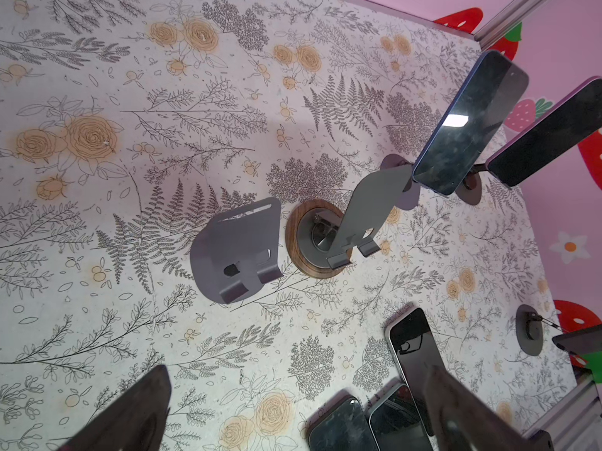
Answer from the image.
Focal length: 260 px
How much reach is still needed along the approach axis to get level with the wooden disc seen at (321, 273), in centimeters? Number only.
19.8
What's the lateral misalignment of the wooden disc seen at (321, 273) relative to the jaws, in centimeters?
3.0 right
In this picture, how far from the camera is the grey phone stand seen at (236, 244), in centimeters? Number only.
19.9
